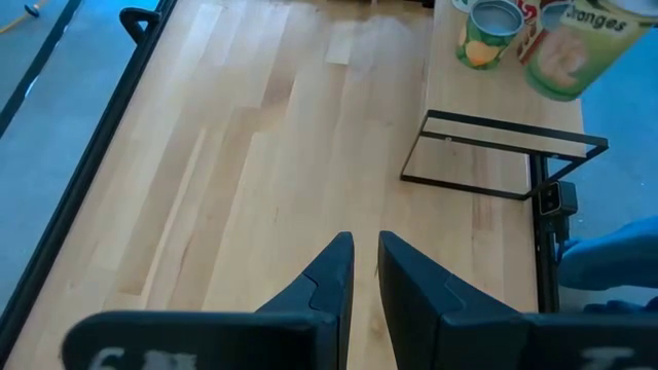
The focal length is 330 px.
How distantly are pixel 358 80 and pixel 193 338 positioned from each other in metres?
0.63

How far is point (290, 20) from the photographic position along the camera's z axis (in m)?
0.68

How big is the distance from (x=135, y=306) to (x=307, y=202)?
290mm

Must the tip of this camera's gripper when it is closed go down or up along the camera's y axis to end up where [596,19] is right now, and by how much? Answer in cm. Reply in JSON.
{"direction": "up", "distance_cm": 16.5}

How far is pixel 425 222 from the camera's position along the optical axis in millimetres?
518

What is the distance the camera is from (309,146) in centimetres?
57.0

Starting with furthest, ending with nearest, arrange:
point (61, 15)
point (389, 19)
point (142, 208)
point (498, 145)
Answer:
point (61, 15) → point (389, 19) → point (142, 208) → point (498, 145)

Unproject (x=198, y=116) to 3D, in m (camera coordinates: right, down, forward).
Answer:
(-0.238, -0.129, 0.592)

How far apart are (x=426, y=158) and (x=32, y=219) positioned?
1666mm

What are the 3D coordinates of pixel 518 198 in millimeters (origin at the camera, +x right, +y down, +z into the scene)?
(300, 17, 532)

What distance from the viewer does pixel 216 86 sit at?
617 mm

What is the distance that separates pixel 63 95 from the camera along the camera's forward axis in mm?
1649

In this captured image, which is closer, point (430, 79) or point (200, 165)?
point (430, 79)

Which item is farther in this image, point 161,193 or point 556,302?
point 161,193

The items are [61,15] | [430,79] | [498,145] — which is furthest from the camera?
[61,15]

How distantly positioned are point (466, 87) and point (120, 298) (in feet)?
1.85

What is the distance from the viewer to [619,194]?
143.5 cm

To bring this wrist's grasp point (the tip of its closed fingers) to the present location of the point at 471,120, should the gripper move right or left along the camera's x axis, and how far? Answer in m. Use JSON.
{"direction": "right", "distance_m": 0.148}

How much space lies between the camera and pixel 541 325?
0.113 ft

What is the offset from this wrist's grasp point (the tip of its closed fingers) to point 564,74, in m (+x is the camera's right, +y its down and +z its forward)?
(0.228, -0.135, 0.226)

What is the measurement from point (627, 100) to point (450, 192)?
174.8 centimetres

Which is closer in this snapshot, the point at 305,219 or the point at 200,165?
the point at 305,219

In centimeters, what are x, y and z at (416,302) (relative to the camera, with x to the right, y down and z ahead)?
(1.7, 2.3, 6.8)

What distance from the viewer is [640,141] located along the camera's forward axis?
1.55m

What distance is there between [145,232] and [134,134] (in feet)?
0.61

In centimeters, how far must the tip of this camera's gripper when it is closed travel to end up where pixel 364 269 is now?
39.7

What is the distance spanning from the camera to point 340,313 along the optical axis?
0.199 ft
